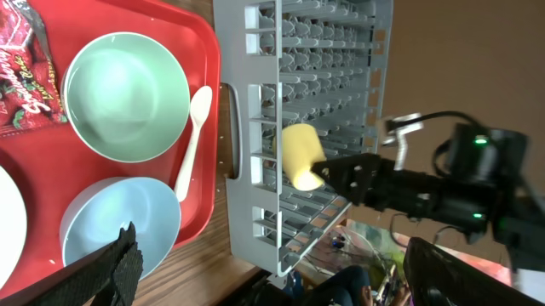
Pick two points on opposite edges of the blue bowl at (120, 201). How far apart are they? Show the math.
Real span ≈ 11.4 cm
Edges: (65, 214), (177, 234)
Span in the image = √((177 - 65)² + (234 - 214)²) = 114 px
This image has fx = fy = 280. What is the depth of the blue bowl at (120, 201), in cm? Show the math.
Distance from the camera = focal length × real span / span in the image = 280 × 11.4 / 114 = 28.0 cm
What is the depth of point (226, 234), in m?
0.479
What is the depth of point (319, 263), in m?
2.514
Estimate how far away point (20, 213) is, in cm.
22.5
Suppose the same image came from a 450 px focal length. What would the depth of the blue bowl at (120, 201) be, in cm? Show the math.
Distance from the camera = focal length × real span / span in the image = 450 × 11.4 / 114 = 45.0 cm
